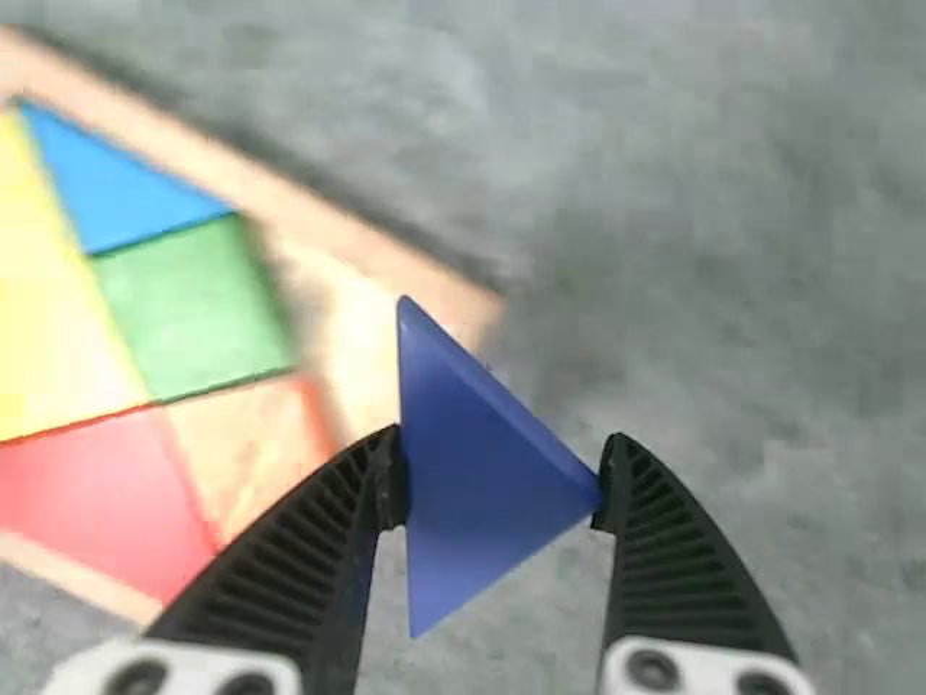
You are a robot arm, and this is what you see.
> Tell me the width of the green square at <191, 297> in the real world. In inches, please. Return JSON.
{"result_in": 1.4}
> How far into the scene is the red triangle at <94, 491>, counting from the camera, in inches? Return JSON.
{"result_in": 6.3}
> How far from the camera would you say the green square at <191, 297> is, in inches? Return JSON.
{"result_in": 5.8}
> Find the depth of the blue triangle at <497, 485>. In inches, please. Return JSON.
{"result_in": 4.7}
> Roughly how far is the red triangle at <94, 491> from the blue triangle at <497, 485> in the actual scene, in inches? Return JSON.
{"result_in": 4.2}
